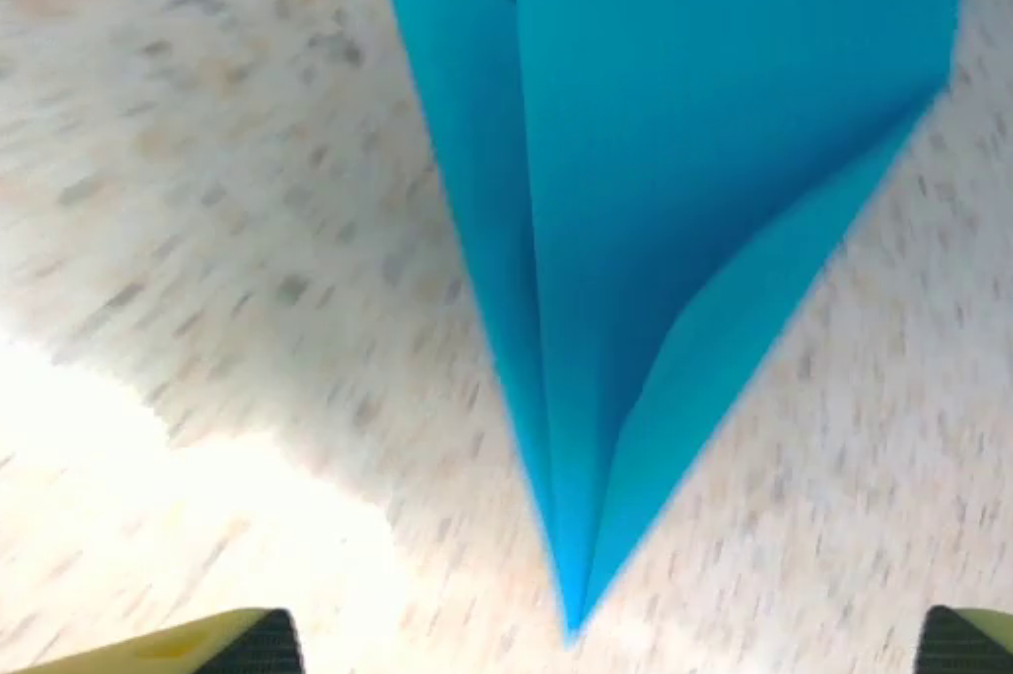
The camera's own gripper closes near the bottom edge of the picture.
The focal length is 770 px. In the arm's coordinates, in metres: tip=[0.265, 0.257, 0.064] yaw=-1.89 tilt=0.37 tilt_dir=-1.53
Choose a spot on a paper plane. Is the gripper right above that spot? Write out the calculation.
Paper plane: at (694, 176)
Going straight down, the gripper lands at: (505, 455)
Gap right in the picture ≈ 0.035 m
Gap up in the picture ≈ 0.050 m
Picture right, in the arm's axes = (cos(yaw), sin(yaw)) = (cos(-1.89), sin(-1.89)) = (-0.314, -0.949)
Picture up, in the arm's axes = (-sin(yaw), cos(yaw)) = (0.949, -0.314)
Move = gap right × picture right + gap up × picture up = 0.035 × (-0.314, -0.949) + 0.050 × (0.949, -0.314) = (0.036, -0.049) m
Goal = tip + move = (0.265, 0.257) + (0.036, -0.049) = (0.301, 0.208) m
Length of the move = √(0.036² + (-0.049)²) = 0.061 m
Lined up (within 0.02 m)? 0.061 ≥ 0.02, so no
